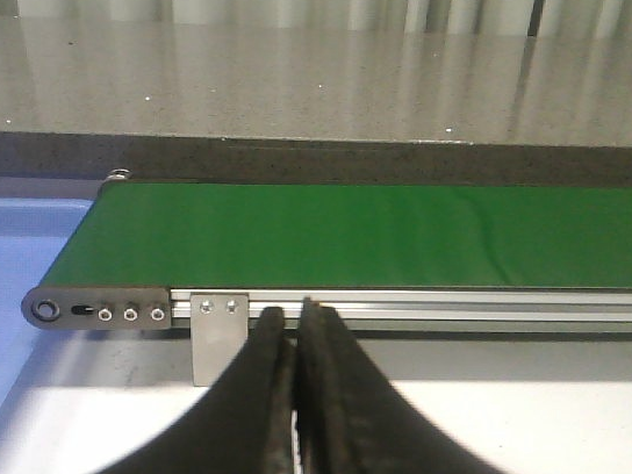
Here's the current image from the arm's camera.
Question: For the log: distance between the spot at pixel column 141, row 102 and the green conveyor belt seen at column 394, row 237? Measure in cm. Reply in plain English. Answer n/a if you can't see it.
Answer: The actual distance between the spot at pixel column 141, row 102 and the green conveyor belt seen at column 394, row 237 is close to 32.3 centimeters.

